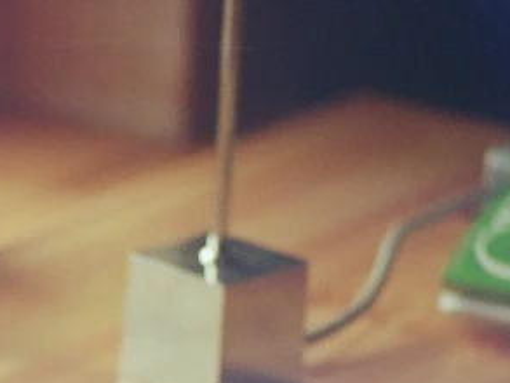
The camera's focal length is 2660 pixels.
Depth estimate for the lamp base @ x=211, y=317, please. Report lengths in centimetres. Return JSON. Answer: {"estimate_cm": 125}
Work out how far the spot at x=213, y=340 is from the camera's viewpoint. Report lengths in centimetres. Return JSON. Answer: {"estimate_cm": 125}
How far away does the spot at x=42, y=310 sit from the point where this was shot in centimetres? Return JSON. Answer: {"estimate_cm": 137}
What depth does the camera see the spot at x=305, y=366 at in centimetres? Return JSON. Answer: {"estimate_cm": 131}
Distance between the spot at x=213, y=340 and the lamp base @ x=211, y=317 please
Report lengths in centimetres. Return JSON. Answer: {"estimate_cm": 1}
